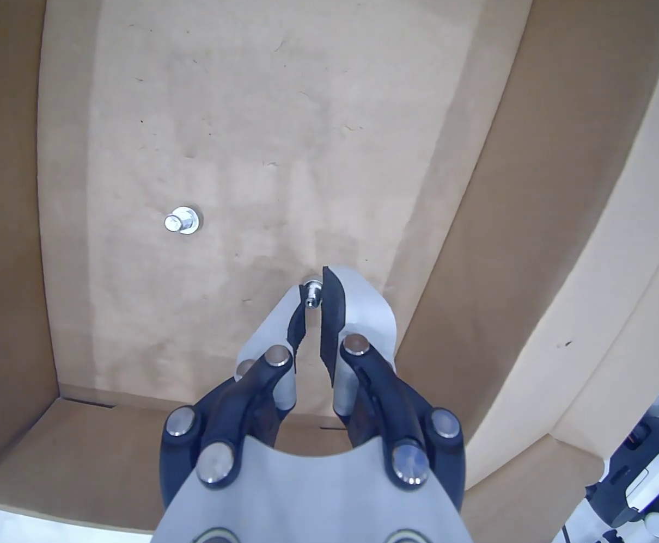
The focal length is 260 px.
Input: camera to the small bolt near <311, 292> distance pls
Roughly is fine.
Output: Around 5 in
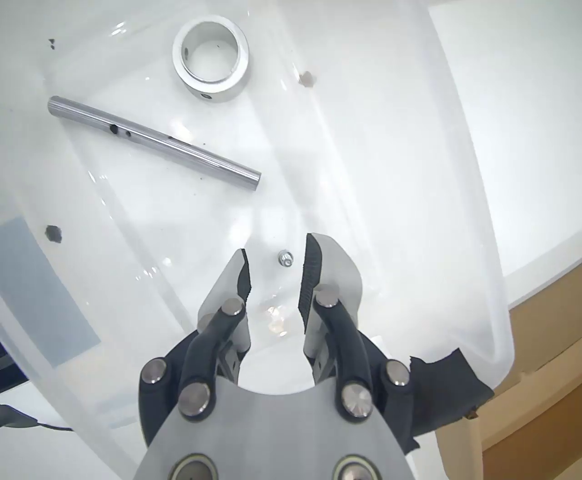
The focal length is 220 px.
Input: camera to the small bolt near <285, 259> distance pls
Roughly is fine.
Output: Around 7 in
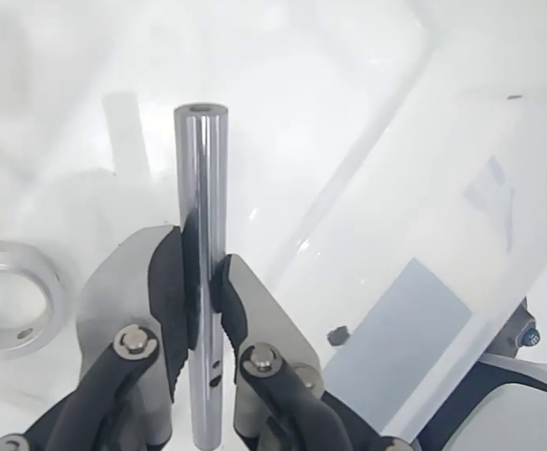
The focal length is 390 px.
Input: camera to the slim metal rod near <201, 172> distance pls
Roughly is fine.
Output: Around 4 in
